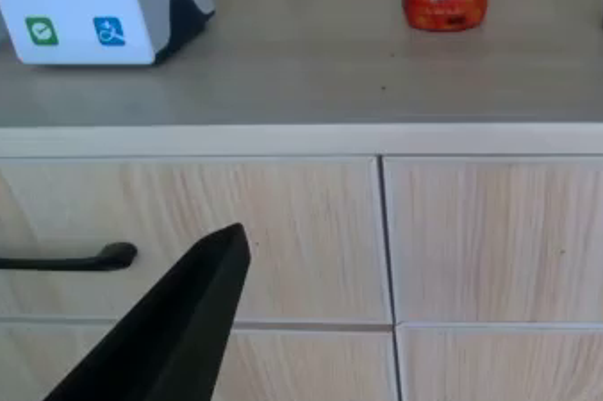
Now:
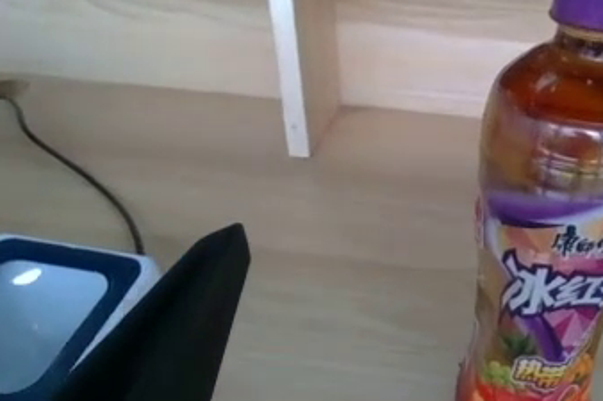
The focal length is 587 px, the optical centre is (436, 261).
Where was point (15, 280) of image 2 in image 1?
out of view
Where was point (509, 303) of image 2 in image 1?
out of view
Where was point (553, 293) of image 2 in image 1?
out of view
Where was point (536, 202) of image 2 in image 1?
out of view
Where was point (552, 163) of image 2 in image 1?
out of view
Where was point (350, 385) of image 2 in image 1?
[329, 23]
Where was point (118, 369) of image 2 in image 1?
on the gripper
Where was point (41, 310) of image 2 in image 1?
out of view
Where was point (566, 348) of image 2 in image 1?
out of view
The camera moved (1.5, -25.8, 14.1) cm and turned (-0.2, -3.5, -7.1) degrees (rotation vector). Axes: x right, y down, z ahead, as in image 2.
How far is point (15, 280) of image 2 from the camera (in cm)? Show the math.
Same point in image 1: out of view, so can't triangulate
Depth ~ 27.3 cm
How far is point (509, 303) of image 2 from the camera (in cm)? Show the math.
Same point in image 1: out of view, so can't triangulate
Depth ~ 20.5 cm
